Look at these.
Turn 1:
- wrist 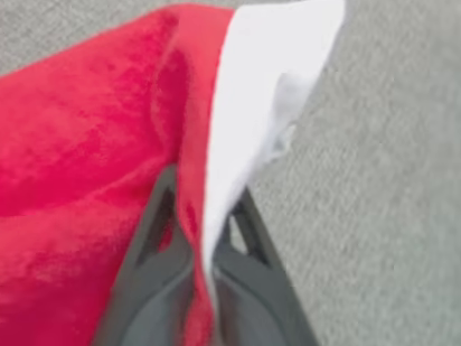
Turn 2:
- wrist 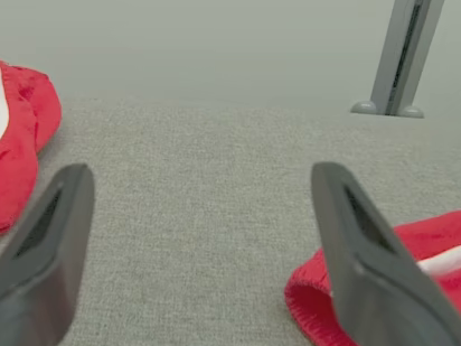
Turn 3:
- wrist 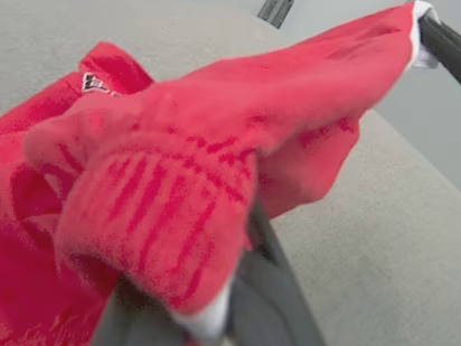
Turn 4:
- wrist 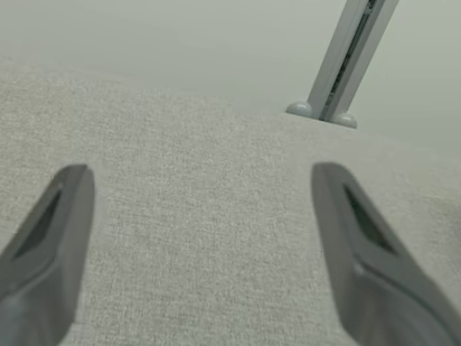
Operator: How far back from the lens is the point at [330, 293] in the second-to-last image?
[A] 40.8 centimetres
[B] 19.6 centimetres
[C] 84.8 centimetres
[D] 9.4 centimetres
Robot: A
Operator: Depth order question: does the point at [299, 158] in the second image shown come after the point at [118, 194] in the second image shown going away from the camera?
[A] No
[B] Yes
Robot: B
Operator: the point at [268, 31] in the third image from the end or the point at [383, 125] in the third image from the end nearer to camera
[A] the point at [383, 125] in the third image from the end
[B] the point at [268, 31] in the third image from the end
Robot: A
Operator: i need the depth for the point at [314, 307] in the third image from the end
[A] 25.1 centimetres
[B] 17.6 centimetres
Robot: A
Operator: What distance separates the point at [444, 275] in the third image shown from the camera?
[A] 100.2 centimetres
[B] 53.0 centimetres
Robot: B
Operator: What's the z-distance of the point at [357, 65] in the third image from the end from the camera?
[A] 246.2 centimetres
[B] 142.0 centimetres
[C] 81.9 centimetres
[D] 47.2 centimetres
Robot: C
